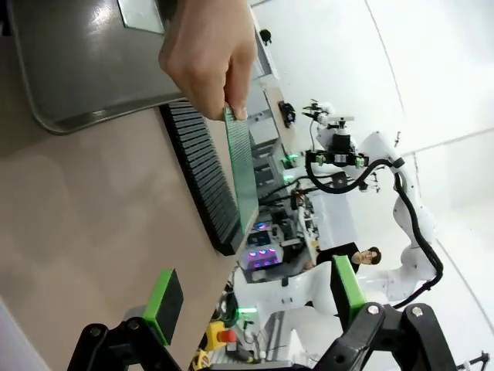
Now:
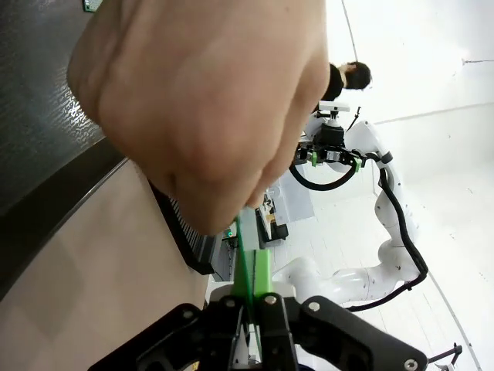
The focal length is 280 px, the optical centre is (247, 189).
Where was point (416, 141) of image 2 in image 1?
[460, 164]
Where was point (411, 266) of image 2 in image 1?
[427, 263]
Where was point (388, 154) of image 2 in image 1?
[400, 159]
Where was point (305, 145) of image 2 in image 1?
[316, 151]
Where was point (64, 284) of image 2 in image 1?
[111, 218]
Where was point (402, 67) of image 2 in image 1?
[440, 90]
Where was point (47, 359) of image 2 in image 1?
[88, 259]
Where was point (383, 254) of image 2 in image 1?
[403, 257]
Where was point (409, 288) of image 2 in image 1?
[428, 288]
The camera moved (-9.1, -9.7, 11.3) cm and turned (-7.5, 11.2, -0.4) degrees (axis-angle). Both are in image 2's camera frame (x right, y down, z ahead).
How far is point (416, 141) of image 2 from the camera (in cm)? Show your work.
Same point in image 1: (460, 164)
Lens distortion: too large to triangulate
Depth by eye: about 410.2 cm
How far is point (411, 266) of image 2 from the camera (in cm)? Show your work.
Same point in image 1: (427, 263)
Lens distortion: too large to triangulate
Depth by eye: about 71.5 cm
